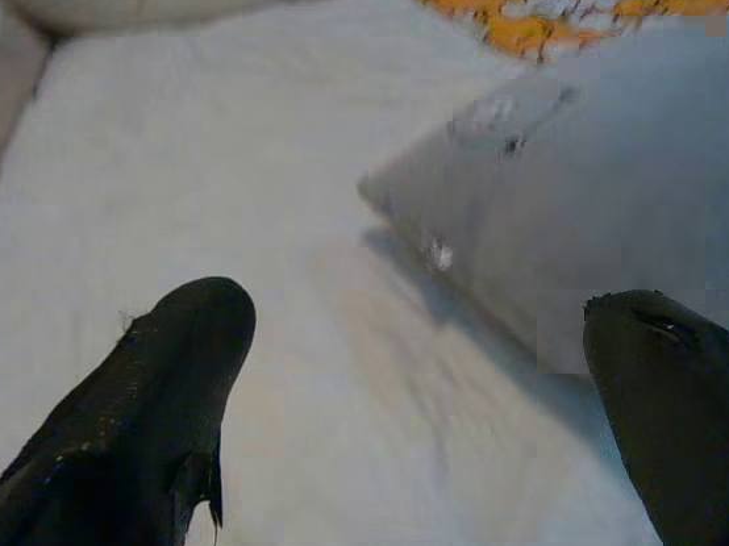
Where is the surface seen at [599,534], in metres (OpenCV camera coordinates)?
(0.129, 0.144, 0.294)

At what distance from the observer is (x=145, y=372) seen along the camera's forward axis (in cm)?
6.8

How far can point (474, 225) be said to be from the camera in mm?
336

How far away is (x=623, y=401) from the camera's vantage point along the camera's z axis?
3.49 inches

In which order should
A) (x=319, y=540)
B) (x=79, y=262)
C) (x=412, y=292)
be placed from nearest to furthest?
(x=319, y=540) → (x=412, y=292) → (x=79, y=262)

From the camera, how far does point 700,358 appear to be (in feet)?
0.234

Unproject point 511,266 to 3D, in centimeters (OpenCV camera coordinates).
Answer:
(8.5, -0.3, 31.2)

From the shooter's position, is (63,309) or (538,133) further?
(63,309)

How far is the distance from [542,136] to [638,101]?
61 mm

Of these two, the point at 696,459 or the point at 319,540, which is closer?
the point at 696,459

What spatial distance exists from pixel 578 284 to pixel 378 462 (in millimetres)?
152

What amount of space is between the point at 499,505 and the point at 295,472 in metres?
0.117

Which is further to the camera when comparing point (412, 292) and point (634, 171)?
point (412, 292)

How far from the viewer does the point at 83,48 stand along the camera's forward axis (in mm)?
966

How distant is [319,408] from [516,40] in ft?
2.257

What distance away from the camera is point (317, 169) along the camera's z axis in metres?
0.577

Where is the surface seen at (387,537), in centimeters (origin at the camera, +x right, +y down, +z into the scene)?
(1.2, 14.3, 29.2)

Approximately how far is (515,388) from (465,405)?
0.116ft

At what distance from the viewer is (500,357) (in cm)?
36.6

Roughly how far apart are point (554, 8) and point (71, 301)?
85.5 cm

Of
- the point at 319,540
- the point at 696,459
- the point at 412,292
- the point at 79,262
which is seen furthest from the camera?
the point at 79,262

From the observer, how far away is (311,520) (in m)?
0.296

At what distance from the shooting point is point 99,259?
1.592ft
